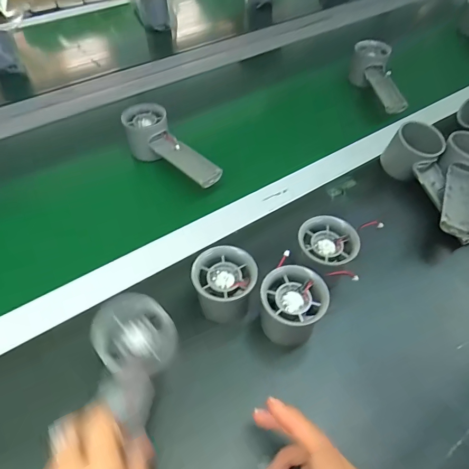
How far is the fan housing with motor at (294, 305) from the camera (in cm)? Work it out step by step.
Endpoints: (295, 264), (294, 347)
Real span ~ 7.3 cm
Apparent span = sqrt((295 - 294)**2 + (347 - 264)**2) = 83 px
Focal length ~ 370 px
Depth = focal length * real span / apparent span = 370 * 7.3 / 83 = 32.5 cm
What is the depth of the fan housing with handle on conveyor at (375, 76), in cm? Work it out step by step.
Endpoints: (367, 39), (389, 114)
Real span ~ 12.5 cm
Apparent span = sqrt((389 - 367)**2 + (114 - 39)**2) = 78 px
Depth = focal length * real span / apparent span = 370 * 12.5 / 78 = 59.3 cm
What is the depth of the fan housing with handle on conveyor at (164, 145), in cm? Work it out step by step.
Endpoints: (128, 107), (204, 188)
Real span ~ 14.5 cm
Apparent span = sqrt((204 - 128)**2 + (188 - 107)**2) = 111 px
Depth = focal length * real span / apparent span = 370 * 14.5 / 111 = 48.3 cm
